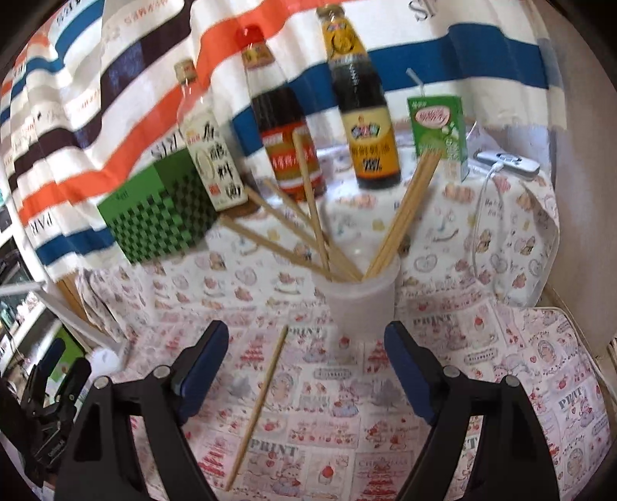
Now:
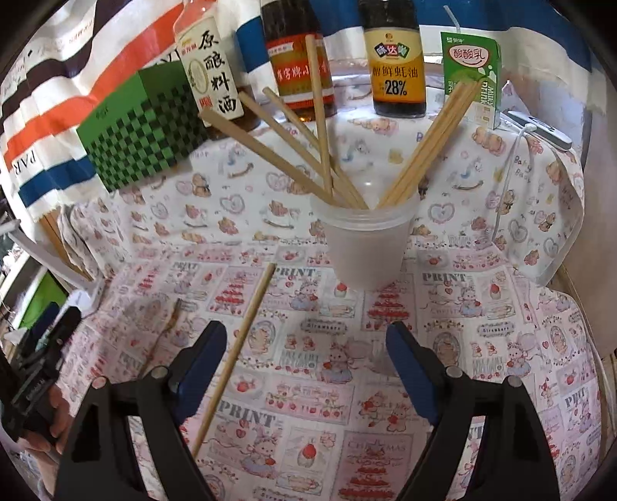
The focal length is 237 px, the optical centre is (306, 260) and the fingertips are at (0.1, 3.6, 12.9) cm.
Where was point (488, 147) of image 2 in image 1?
[458, 199]
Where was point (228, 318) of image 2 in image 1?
[251, 373]
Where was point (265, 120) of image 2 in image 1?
[266, 208]
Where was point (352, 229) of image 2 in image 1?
[348, 295]
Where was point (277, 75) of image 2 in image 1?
[272, 162]
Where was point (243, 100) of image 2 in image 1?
[248, 194]
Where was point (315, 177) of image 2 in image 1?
[313, 255]
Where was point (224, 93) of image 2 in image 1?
[229, 180]
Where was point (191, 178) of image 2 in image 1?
[208, 255]
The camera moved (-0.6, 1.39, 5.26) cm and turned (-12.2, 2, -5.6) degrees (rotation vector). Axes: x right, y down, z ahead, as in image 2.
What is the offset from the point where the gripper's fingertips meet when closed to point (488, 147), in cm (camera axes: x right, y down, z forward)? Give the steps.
Same point in image 1: (458, 199)
Lens distortion: too large to triangulate
Depth ≈ 17.3 cm
Right of the camera ≈ 19.1 cm
Down from the camera ≈ -11.9 cm
From the fingertips = (right, down, depth) − fingertips = (19.1, -11.9, 17.3) − (0.1, 3.6, 12.9) = (19.0, -15.5, 4.4) cm
Would closing now pinch that exact spot? no
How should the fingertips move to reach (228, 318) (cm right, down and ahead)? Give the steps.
Same point in image 1: (251, 373)
Lens distortion: too large to triangulate
Depth ≈ 24.2 cm
Right of the camera ≈ -8.6 cm
Down from the camera ≈ 6.4 cm
From the fingertips = (right, down, depth) − fingertips = (-8.6, 6.4, 24.2) − (0.1, 3.6, 12.9) = (-8.7, 2.8, 11.3) cm
Would closing now pinch that exact spot? no
